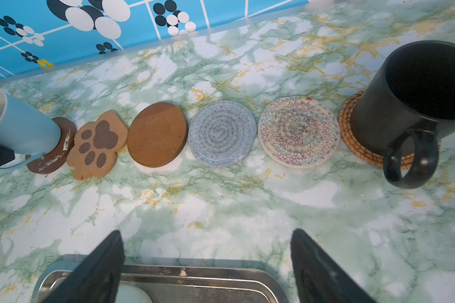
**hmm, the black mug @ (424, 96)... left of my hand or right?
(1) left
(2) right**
2

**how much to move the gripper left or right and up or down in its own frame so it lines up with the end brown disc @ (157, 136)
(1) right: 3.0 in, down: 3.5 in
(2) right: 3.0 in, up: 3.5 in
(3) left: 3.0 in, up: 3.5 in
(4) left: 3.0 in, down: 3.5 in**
4

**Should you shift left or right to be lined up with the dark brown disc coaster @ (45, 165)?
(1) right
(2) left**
2

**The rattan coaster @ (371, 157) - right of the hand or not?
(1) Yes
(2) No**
1

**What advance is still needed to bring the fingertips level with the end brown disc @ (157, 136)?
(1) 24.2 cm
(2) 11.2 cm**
1

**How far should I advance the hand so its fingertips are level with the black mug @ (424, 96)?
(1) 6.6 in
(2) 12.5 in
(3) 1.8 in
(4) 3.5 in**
1

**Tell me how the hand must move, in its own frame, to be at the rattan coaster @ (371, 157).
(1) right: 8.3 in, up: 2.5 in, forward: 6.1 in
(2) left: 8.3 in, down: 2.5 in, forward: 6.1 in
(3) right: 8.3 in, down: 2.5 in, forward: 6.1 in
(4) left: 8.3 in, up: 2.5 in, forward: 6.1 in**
3

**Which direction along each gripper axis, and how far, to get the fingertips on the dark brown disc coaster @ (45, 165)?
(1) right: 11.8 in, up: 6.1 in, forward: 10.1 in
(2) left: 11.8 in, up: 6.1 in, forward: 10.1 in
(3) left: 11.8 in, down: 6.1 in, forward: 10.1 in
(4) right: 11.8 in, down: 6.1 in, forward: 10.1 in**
3

